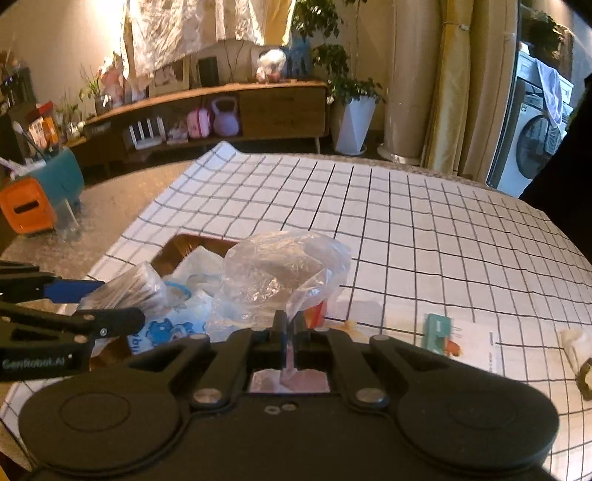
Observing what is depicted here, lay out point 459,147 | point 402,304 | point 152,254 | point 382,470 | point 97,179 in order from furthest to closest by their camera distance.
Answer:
point 97,179 → point 459,147 → point 152,254 → point 402,304 → point 382,470

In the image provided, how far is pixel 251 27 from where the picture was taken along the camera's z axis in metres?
1.16

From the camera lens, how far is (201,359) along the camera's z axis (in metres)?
0.07

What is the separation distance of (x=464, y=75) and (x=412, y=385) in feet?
5.08

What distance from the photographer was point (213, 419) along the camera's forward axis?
0.05 m

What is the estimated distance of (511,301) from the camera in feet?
0.93

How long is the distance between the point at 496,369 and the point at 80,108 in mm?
2424

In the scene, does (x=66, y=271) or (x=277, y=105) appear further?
(x=277, y=105)

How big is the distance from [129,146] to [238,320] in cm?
183.2

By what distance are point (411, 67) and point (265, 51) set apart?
844mm

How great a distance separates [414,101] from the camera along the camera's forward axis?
4.085ft

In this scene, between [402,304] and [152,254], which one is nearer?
[402,304]

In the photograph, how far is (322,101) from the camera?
1362 mm

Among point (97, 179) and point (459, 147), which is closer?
point (459, 147)

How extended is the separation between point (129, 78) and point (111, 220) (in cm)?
154.7

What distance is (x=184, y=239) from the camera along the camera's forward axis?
0.986ft

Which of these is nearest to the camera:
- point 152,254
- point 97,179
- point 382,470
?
point 382,470

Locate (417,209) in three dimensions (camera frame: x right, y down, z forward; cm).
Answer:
(20.3, -6.9, 41.9)

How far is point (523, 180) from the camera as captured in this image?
1243 millimetres

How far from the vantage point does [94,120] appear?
1.28m

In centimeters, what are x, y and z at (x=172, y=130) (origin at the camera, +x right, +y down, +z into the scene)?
(-75.8, -74.6, 146.2)

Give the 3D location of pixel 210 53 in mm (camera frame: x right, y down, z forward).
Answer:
(-519, -1216, 1315)

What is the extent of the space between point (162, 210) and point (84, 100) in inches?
72.75
